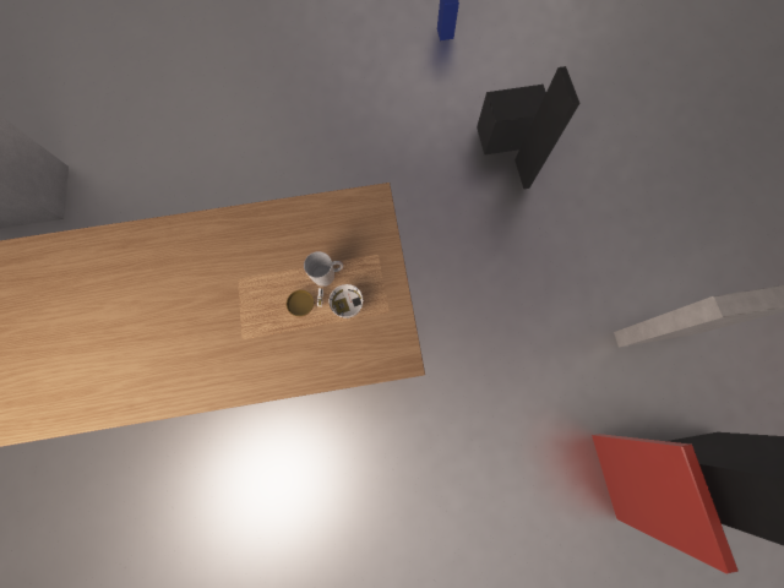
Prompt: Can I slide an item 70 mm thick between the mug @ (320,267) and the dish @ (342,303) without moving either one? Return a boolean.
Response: false

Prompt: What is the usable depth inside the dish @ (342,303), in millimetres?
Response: 41 mm

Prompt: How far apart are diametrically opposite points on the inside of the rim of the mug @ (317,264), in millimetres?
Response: 81 mm

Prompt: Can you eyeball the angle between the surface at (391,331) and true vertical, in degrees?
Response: 90 deg

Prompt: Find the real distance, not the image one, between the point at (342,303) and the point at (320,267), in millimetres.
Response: 141 mm

